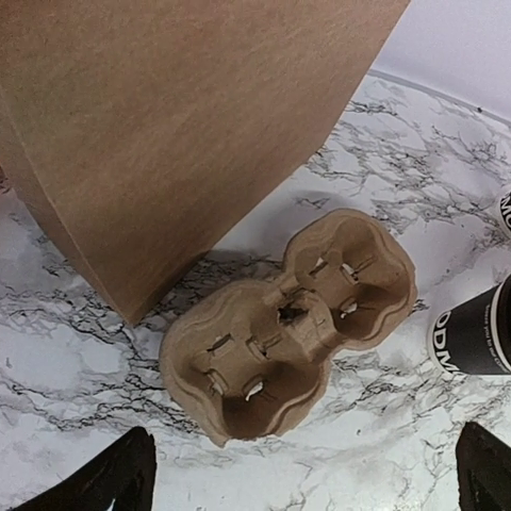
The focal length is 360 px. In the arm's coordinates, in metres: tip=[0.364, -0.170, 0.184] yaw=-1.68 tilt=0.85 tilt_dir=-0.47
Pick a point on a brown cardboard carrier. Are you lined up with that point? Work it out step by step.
Brown cardboard carrier: pixel (246, 357)
Where the gripper would land if it went straight down: (222, 413)
Error right in the picture ≈ 0.023 m
Error up in the picture ≈ 0.042 m
Picture right, in the arm's axes = (cos(yaw), sin(yaw)) = (cos(-1.68), sin(-1.68)) = (-0.109, -0.994)
Picture up, in the arm's axes = (-sin(yaw), cos(yaw)) = (0.994, -0.109)
Move = error right · picture right + error up · picture up = 0.023 · (-0.109, -0.994) + 0.042 · (0.994, -0.109) = (0.039, -0.027) m
Target = tip + move = (0.364, -0.170) + (0.039, -0.027) = (0.403, -0.197) m
Length of the move = √(0.039² + (-0.027)²) = 0.047 m
Lined up (within 0.02 m)? 0.047 ≥ 0.02, so no
